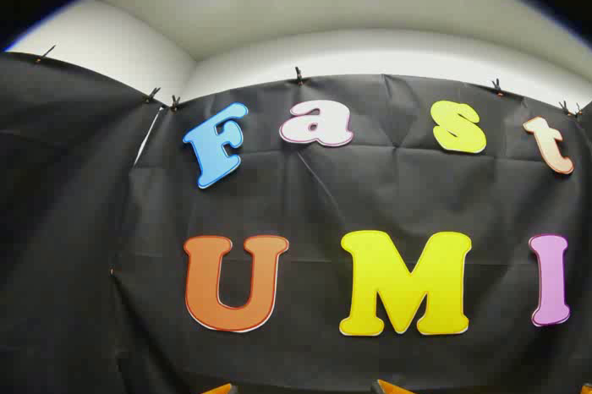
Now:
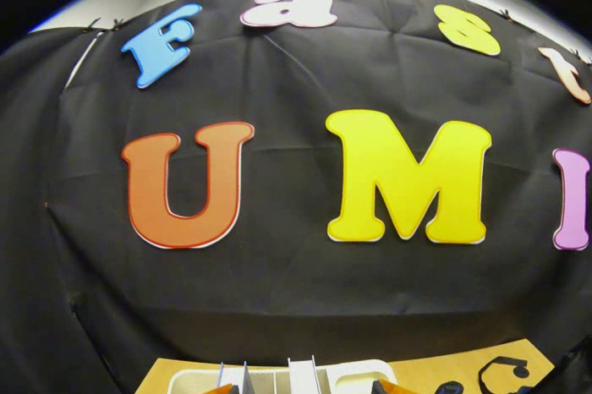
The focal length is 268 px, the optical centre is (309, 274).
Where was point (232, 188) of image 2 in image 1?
[269, 289]
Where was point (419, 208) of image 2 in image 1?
[411, 309]
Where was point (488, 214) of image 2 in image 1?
[470, 307]
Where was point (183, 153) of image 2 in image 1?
[234, 256]
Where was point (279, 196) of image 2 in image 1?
[304, 298]
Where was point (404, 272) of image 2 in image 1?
[400, 357]
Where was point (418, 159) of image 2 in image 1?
[410, 269]
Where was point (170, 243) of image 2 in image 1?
[217, 325]
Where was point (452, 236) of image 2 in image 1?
[439, 329]
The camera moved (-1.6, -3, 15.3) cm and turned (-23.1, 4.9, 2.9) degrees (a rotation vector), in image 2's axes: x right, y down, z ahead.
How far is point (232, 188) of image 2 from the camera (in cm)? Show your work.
Same point in image 1: (269, 289)
Lens distortion: too large to triangulate
Estimated depth ≈ 44.9 cm
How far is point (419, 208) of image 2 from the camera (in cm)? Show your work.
Same point in image 1: (411, 309)
Lens distortion: too large to triangulate
Estimated depth ≈ 45.4 cm
